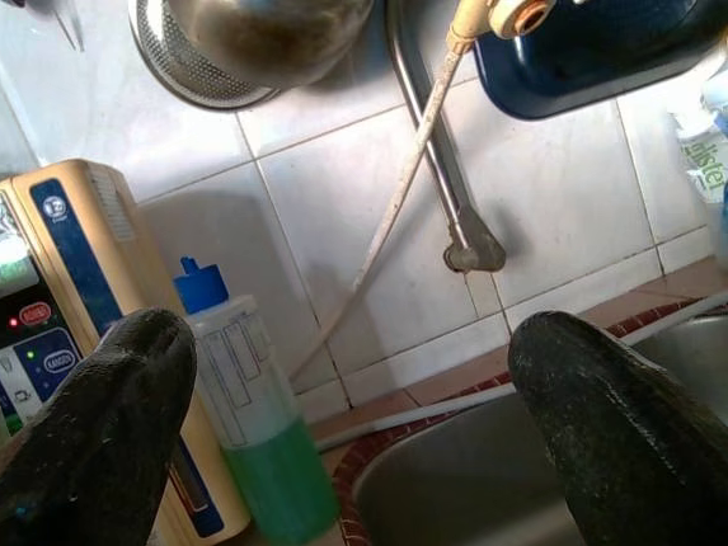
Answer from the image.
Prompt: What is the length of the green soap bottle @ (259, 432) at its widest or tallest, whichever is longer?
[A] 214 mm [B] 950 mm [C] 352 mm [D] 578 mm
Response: A

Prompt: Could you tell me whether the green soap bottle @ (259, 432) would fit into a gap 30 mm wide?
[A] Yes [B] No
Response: B

